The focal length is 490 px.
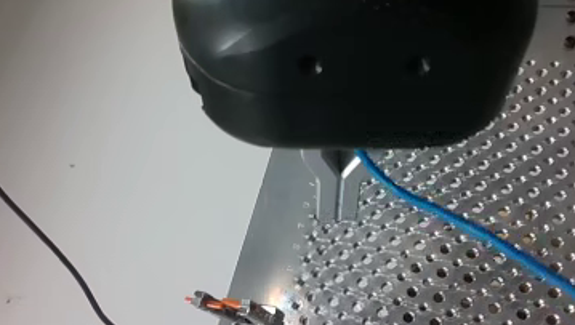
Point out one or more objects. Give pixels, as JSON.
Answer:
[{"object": "orange-levered clip", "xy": [228, 304]}, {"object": "cable", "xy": [470, 228]}]

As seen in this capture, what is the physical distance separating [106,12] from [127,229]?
0.820 meters

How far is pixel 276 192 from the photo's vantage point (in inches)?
17.74

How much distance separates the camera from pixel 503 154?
41.2cm

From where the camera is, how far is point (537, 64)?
444 mm

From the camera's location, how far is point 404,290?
379mm

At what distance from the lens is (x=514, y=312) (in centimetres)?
35.2

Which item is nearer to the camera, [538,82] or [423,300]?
[423,300]

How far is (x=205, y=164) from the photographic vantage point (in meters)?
1.267

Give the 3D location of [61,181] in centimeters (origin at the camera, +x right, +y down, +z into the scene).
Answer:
(-62.4, 5.4, 137.0)

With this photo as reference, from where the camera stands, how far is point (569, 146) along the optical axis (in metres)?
0.401

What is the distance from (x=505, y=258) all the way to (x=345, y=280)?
0.413 ft

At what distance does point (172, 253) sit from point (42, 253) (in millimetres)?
376

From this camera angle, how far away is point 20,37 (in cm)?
171.1

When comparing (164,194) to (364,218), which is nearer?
(364,218)

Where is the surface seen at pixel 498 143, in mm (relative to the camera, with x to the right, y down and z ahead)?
(183, -17, 418)

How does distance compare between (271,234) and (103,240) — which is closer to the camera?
(271,234)

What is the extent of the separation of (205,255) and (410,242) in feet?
2.677
